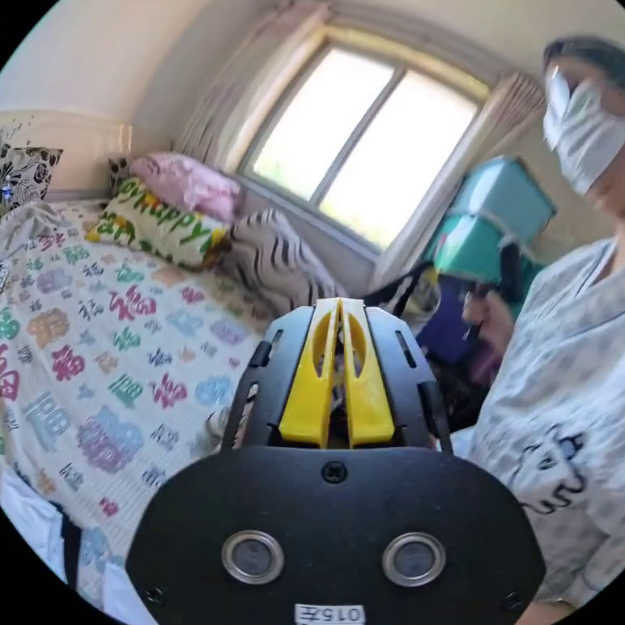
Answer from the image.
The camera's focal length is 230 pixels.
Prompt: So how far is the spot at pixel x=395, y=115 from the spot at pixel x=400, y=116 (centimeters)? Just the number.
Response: 4.9

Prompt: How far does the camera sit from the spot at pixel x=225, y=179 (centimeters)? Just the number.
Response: 177.3

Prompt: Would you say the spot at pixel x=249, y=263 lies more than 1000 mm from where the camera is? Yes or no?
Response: yes

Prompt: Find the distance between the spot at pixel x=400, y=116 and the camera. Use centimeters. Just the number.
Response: 149.6

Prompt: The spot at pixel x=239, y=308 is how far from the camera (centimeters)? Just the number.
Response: 150.4

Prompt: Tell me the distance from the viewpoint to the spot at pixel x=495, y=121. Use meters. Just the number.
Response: 0.839

